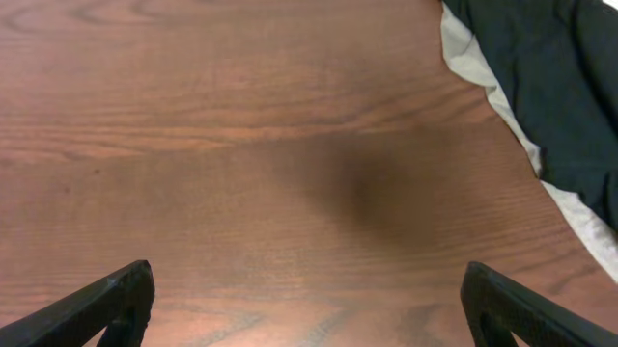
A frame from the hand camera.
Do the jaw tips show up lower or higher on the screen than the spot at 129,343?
The jaw tips are higher in the image.
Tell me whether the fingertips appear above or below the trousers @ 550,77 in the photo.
In the photo, the fingertips are below the trousers @ 550,77.
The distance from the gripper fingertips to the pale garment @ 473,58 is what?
I'd put it at 36.3 centimeters.
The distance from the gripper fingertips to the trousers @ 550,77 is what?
I'd put it at 36.7 centimeters.
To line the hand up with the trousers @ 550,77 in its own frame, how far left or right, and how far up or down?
You'd move 25.3 centimeters to the right and 2.7 centimeters up.
